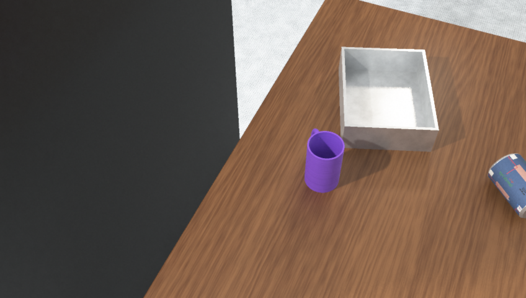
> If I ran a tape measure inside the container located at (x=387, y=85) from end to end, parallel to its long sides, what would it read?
0.233 metres
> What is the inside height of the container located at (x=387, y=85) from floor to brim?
0.065 metres
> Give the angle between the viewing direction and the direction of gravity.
39 degrees
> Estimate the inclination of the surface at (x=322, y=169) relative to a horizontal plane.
90 degrees
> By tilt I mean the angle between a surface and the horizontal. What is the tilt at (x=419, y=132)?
88 degrees
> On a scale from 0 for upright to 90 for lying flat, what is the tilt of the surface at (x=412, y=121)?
90 degrees
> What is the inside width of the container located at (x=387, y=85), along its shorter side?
0.179 metres
